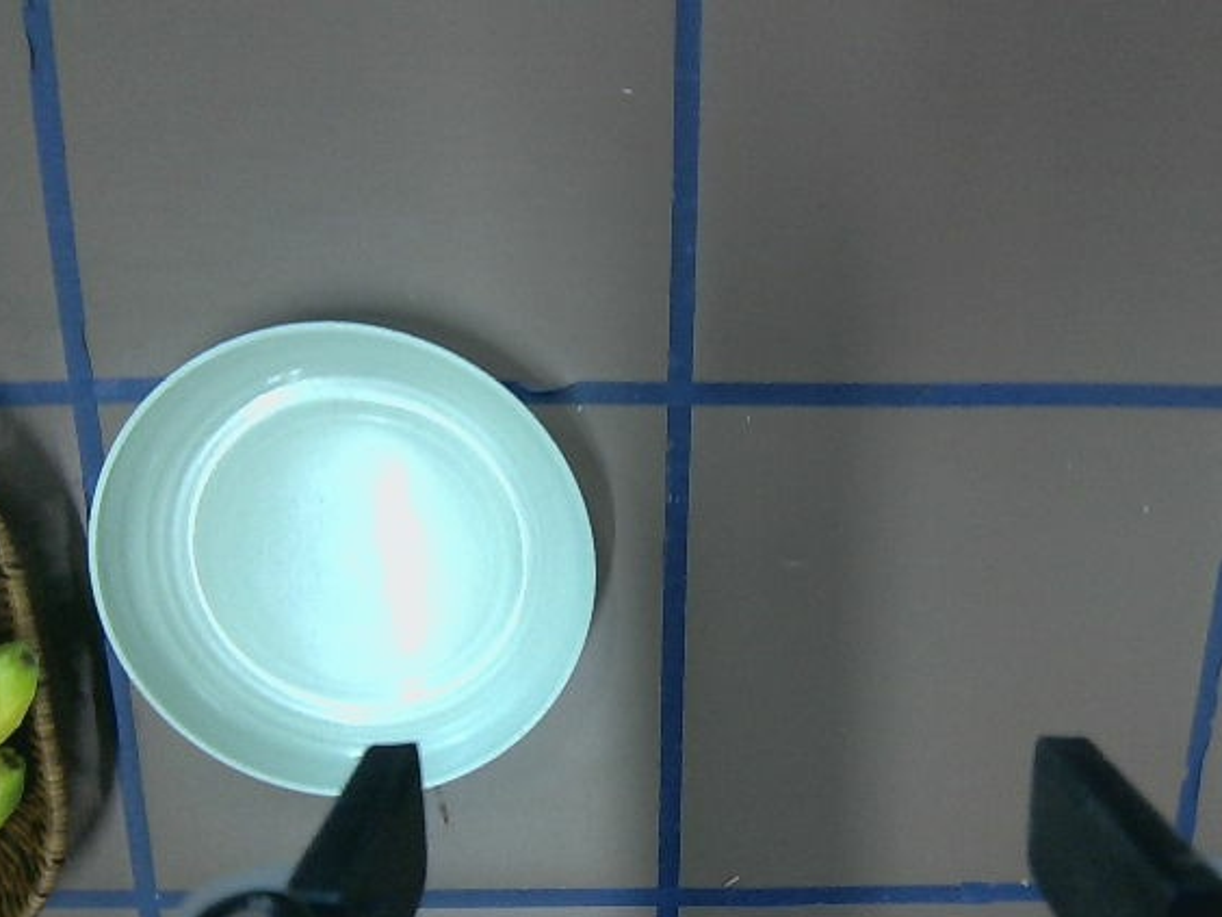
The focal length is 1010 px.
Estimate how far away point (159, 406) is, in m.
0.388
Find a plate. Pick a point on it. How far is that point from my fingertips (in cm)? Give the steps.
Where the fingertips would meet: pixel (725, 763), depth ≈ 15.9 cm
Plate: pixel (343, 558), depth ≈ 42.0 cm
Forward = object depth − fingertip depth = 42.0 − 15.9 = 26.1 cm
Right of the fingertips ≈ -14.0 cm
Down from the fingertips ≈ -2.2 cm
Total distance = √(forward² + right² + down²) = √(26.1² + (-14.0)² + (-2.2)²) = 29.7 cm
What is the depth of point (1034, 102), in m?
0.385
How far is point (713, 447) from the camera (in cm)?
41.7
